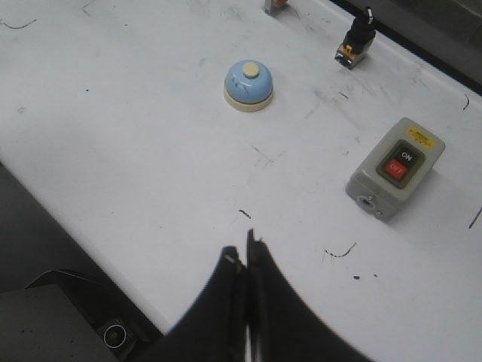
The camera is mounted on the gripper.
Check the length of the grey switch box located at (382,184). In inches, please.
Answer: 4.2 in
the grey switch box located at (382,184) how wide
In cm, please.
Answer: 5.4 cm
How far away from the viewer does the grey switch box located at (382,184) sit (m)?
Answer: 0.369 m
